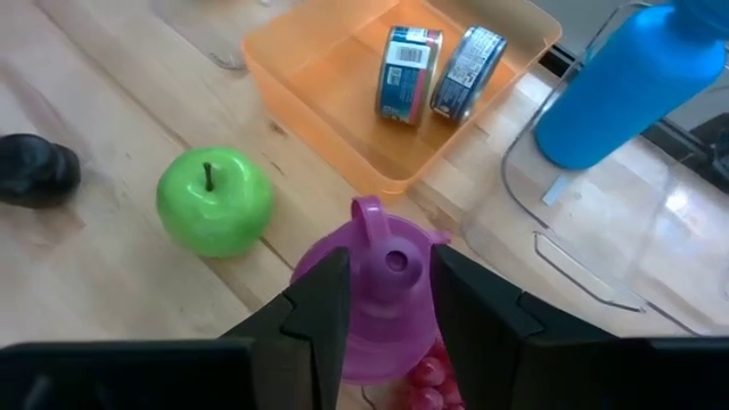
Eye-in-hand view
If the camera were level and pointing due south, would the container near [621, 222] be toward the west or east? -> west
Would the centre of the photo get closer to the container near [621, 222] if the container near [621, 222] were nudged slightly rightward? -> no
